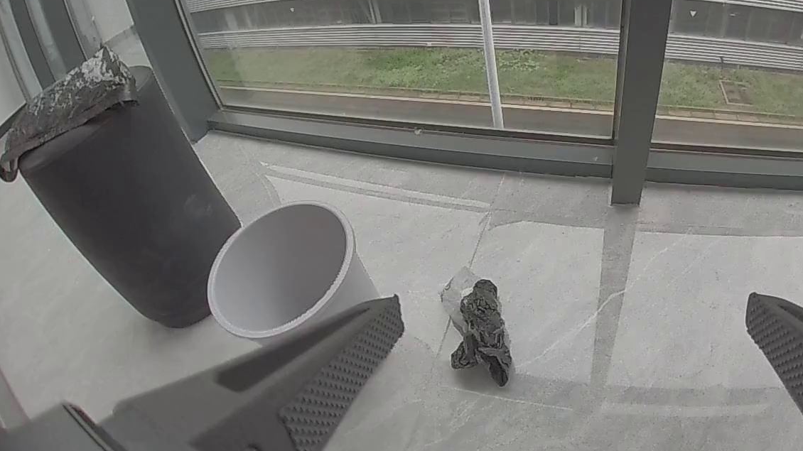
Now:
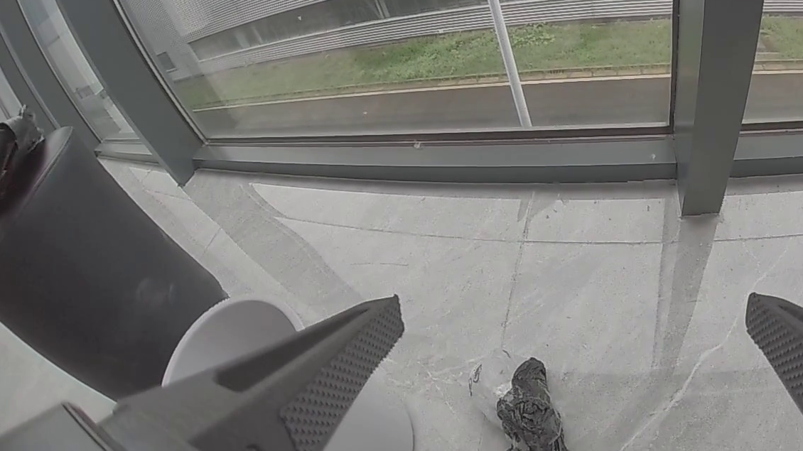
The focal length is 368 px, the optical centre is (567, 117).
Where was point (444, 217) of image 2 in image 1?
[430, 187]
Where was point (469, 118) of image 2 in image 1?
[458, 115]
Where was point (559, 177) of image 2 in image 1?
[522, 166]
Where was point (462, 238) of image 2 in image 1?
[443, 202]
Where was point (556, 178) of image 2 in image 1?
[519, 167]
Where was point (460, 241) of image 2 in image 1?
[441, 204]
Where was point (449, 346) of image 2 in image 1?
[426, 274]
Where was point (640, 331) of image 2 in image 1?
[567, 274]
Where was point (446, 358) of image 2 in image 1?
[423, 283]
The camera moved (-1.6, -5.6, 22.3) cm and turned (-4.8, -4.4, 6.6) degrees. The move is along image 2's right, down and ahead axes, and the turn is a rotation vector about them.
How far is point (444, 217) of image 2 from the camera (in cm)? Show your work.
In image 1: (430, 187)
Lens distortion: small
With the camera's turn undone = (430, 187) rotated by (4.8, 4.4, -6.6) degrees = (470, 167)
Disparity in y = 167 - 217 = -50 px
Pixels from centre = 167 - 117 = 50 px
Depth = (focal length × move down - pixels from centre × move ahead) / disparity = (368 × (-5.6) - 50 × 22.3) / (-50) = (-2060.8 - 1115) / (-50) = -3175.8 / (-50) = 63.5 cm
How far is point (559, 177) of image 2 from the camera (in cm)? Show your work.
In image 1: (522, 166)
Lens distortion: small
With the camera's turn undone = (522, 166) rotated by (4.8, 4.4, -6.6) degrees = (555, 138)
Disparity in y = 138 - 177 = -39 px
Pixels from centre = 138 - 117 = 21 px
Depth = (focal length × move down - pixels from centre × move ahead) / disparity = (368 × (-5.6) - 21 × 22.3) / (-39) = (-2060.8 - 468.3) / (-39) = -2529.1 / (-39) = 64.8 cm
